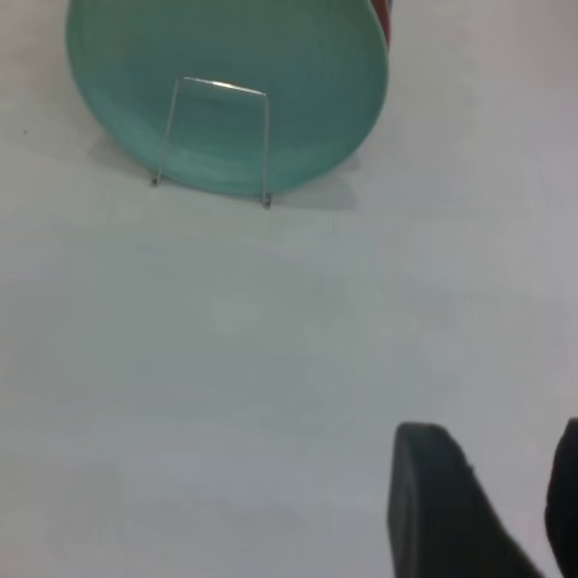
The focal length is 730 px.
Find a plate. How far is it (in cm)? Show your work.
Location: (225, 36)
Edge pixels: (86, 103), (383, 103)
Size in the image = 383 - 86 = 297 px
True size ≈ 20.8 cm
Depth = focal length * true size / size in the image = 730 * 20.8 / 297 = 51.1 cm
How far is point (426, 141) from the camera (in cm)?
58.7
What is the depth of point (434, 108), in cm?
60.6
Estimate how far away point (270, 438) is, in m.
0.446
